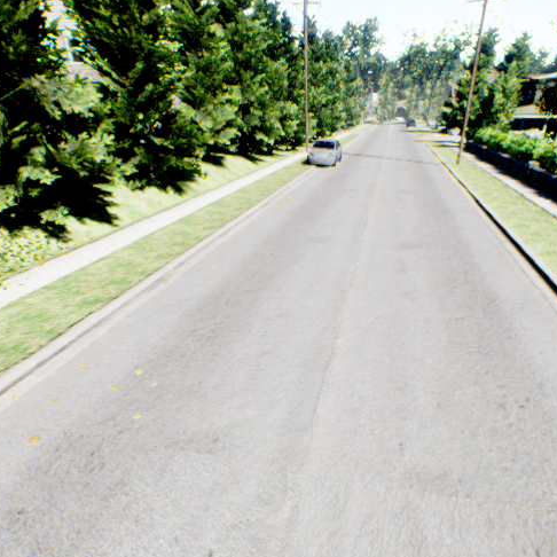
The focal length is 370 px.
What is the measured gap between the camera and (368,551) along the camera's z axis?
9.72 ft

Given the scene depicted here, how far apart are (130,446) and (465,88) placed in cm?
6938

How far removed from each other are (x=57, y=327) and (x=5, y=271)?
384 centimetres

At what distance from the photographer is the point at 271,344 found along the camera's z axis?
239 inches

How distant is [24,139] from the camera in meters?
10.1

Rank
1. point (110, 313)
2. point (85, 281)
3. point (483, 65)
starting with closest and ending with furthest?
point (110, 313) → point (85, 281) → point (483, 65)

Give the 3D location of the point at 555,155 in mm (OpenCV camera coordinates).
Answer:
(13442, -5930, 17104)

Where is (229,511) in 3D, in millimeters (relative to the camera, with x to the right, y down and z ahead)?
(-464, 2265, 3431)

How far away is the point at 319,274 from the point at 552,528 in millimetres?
6379

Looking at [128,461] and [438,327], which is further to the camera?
[438,327]

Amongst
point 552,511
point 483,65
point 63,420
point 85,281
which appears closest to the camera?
point 552,511

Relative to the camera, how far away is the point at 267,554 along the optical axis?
3.03 meters

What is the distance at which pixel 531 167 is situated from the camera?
1848 centimetres

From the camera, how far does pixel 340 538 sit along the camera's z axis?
3096mm

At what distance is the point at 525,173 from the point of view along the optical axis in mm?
19057

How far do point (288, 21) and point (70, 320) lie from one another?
32891mm

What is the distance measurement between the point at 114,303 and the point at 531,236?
11.3 m

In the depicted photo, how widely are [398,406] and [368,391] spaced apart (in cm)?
46

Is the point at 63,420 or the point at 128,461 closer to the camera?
the point at 128,461

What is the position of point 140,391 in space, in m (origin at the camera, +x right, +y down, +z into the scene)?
(-1.90, 1.59, 5.19)

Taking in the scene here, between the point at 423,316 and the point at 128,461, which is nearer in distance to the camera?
the point at 128,461

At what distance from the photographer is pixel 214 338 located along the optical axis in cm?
634

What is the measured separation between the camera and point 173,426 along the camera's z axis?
452 cm
